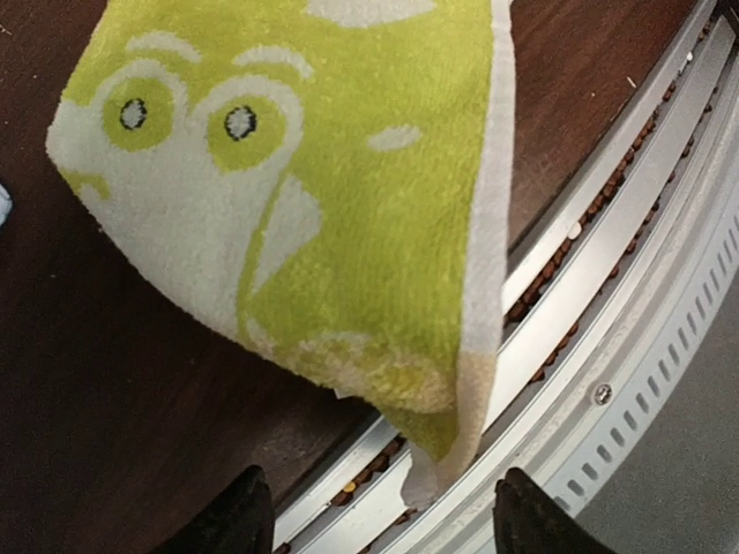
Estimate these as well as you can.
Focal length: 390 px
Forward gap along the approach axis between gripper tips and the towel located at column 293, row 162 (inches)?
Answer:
1.3 in
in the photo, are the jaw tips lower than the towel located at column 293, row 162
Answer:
yes
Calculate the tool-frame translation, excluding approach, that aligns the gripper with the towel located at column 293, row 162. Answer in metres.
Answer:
left 0.023 m, up 0.077 m
